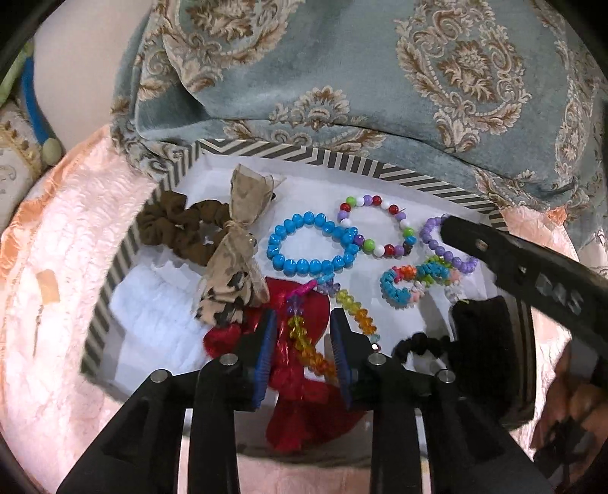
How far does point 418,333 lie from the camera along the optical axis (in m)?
0.14

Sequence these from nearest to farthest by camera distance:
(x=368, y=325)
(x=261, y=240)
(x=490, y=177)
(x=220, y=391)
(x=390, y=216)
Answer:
1. (x=220, y=391)
2. (x=368, y=325)
3. (x=261, y=240)
4. (x=390, y=216)
5. (x=490, y=177)

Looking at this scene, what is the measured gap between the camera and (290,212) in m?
0.19

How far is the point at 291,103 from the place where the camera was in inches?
8.59

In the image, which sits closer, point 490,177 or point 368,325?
point 368,325

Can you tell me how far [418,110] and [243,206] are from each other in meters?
0.22

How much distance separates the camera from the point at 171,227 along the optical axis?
14.3 centimetres

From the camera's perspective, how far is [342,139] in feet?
0.73

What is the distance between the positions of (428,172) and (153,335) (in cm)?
29.7

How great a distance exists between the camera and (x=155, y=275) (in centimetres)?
12.6

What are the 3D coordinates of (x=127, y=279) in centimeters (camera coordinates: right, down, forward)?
(-11.1, 1.5, 11.5)

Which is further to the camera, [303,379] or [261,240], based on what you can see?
[261,240]

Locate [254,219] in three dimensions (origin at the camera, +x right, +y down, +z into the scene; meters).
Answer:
(-0.035, -0.025, 0.162)

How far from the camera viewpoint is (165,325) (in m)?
0.10

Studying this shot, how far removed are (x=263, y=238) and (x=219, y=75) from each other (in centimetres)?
20.4

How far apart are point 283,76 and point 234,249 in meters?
0.21

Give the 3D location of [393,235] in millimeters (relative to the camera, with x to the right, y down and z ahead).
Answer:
(77, -17, 192)

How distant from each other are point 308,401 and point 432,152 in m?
0.28

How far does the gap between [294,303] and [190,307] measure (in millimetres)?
60

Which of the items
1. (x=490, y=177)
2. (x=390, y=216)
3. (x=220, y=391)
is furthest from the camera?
(x=490, y=177)

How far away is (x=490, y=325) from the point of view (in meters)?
0.12

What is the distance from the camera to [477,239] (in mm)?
99

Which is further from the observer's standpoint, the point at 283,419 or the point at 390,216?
the point at 390,216
